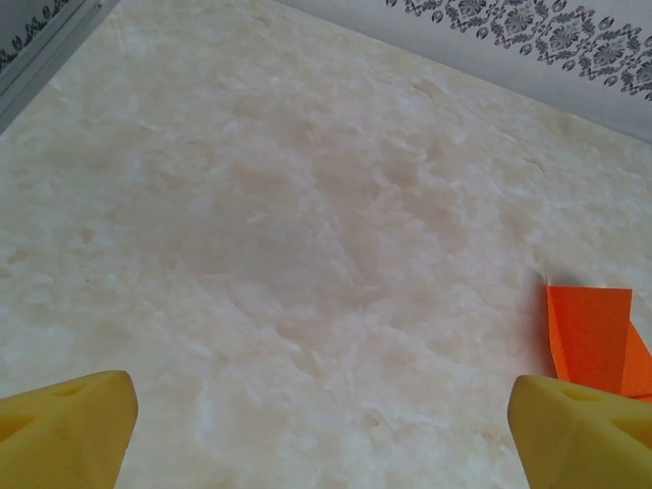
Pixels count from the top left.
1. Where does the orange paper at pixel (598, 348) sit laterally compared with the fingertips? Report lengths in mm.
right: 233 millimeters
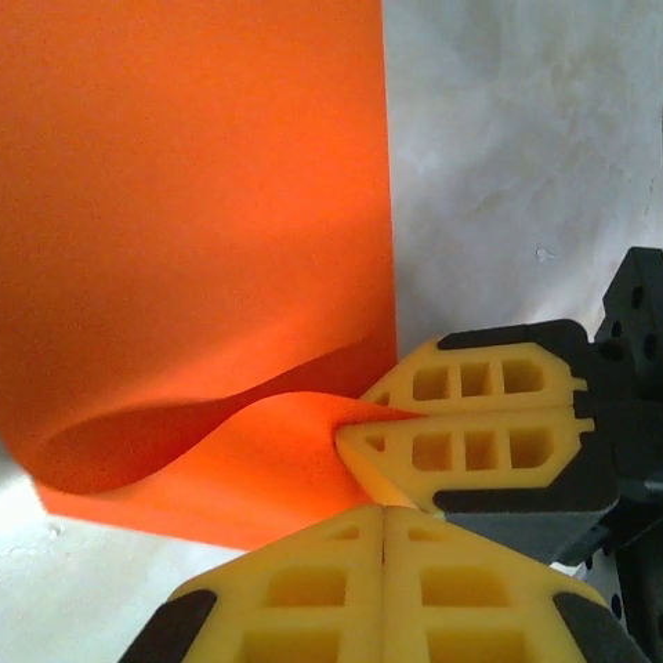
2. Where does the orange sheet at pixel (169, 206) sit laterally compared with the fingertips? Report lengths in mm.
left: 42 millimeters
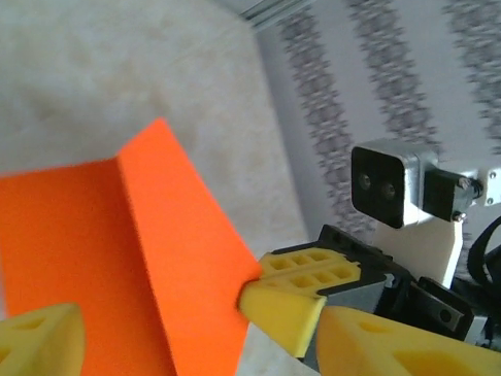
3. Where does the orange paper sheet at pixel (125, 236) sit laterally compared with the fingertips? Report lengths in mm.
left: 35 millimeters
